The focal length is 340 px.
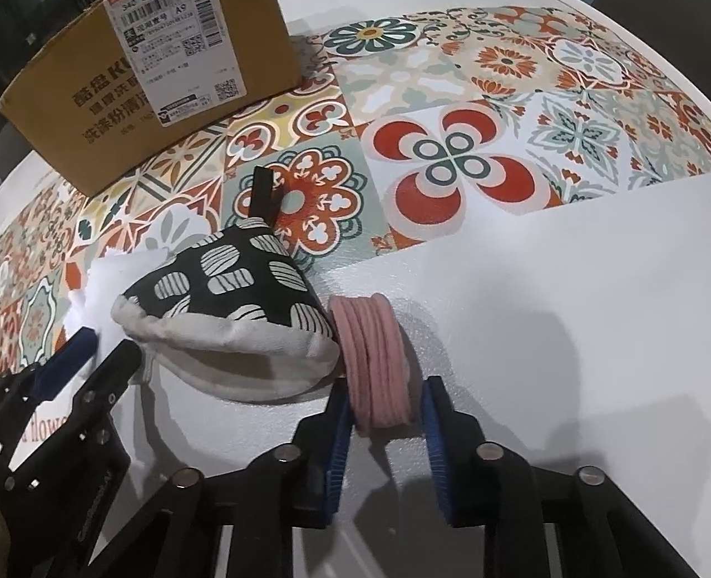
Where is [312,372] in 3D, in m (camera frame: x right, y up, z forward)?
(-0.016, -0.030, 0.122)

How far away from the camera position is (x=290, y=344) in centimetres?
11.0

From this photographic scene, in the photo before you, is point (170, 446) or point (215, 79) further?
point (215, 79)

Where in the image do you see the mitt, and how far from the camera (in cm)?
[231, 315], 10.9 cm

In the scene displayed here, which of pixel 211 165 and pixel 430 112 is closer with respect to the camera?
pixel 430 112

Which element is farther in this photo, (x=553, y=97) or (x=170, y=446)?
(x=553, y=97)

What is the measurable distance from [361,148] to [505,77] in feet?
0.43

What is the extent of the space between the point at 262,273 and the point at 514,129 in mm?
167

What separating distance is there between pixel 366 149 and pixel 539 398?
0.523 ft

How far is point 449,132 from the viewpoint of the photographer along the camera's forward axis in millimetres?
184

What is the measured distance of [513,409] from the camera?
118 mm

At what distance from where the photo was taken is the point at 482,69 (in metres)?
0.21

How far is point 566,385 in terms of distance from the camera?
11.7 centimetres

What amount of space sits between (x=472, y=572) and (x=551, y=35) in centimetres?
41.3

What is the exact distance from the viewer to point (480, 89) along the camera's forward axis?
0.20 meters

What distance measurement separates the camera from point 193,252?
0.14m

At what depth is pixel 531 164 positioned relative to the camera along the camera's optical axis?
0.16 metres

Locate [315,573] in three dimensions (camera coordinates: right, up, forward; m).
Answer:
(-0.020, -0.116, 0.105)
